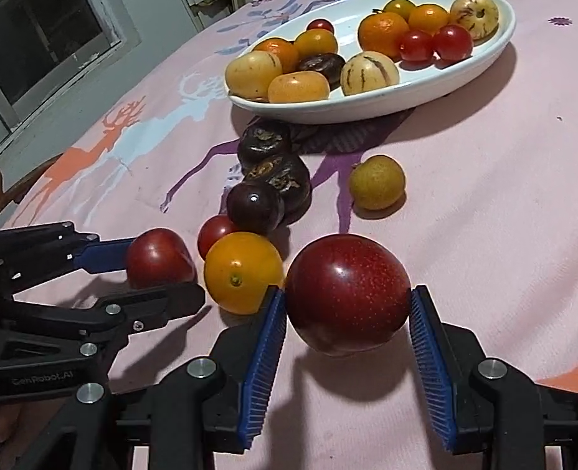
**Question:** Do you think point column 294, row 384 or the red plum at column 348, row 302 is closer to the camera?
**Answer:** The red plum at column 348, row 302 is the nearer one.

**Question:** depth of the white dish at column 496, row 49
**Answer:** Somewhere near 19.5 cm.

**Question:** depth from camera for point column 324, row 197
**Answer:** Point column 324, row 197 sits about 21.9 cm away.

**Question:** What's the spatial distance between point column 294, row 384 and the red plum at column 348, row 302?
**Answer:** I'd say 6.2 cm.

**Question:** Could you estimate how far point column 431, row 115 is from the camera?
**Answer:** It's about 23.1 cm away.

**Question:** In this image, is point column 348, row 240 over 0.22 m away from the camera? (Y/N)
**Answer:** N

